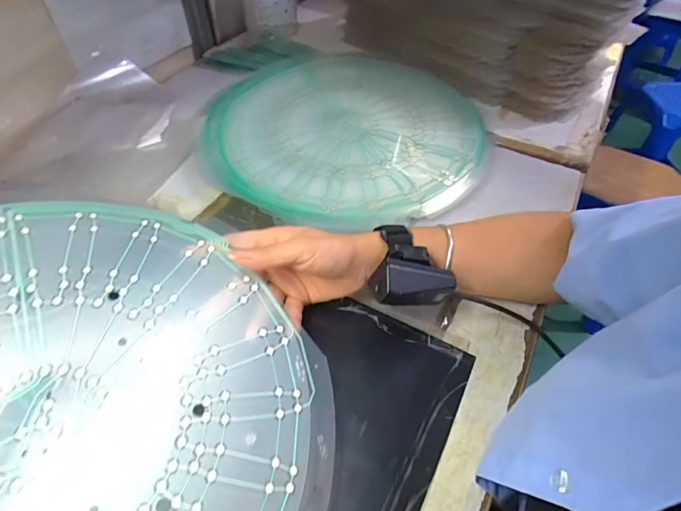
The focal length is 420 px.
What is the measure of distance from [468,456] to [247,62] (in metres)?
0.667

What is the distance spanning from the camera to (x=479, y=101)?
0.629 m

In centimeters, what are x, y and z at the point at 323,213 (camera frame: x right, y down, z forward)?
(-1.9, -4.7, 46.5)

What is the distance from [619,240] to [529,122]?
1.201 ft

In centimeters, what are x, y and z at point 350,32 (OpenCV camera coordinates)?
(1.9, -42.0, 78.7)

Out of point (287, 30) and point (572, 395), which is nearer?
point (572, 395)

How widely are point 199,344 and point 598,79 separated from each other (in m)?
0.655

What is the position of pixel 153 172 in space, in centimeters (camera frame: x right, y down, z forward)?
(-23.5, -10.4, 52.4)

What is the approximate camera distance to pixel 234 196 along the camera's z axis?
49.0cm

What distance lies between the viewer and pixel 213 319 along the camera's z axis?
327 mm

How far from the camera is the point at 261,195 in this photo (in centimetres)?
48.2

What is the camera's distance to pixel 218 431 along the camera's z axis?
287 millimetres

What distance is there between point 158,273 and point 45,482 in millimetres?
153

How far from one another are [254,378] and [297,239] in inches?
4.42

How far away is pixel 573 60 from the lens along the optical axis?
545 millimetres

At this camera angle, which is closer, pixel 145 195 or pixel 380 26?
pixel 145 195

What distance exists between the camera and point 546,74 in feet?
1.843

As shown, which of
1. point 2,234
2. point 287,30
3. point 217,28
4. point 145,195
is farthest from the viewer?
point 287,30

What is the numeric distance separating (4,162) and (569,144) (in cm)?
70.7

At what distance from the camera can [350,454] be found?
12.10 inches

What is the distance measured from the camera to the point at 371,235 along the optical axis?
1.210ft

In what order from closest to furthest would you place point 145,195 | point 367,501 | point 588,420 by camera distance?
point 588,420
point 367,501
point 145,195

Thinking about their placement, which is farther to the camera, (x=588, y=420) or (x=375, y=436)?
(x=375, y=436)
